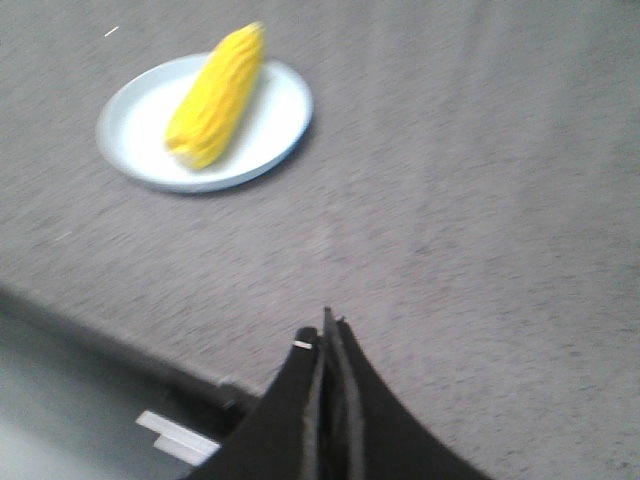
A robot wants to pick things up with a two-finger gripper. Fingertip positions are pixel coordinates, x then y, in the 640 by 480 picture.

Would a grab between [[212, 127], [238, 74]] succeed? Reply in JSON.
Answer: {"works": false, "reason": "too_narrow"}

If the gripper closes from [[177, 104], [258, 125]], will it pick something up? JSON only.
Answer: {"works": true}

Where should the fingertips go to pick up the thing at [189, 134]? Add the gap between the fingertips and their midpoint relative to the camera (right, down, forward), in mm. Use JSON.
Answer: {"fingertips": [[194, 72], [279, 85]], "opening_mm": 89, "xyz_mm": [-80, -148, 490]}

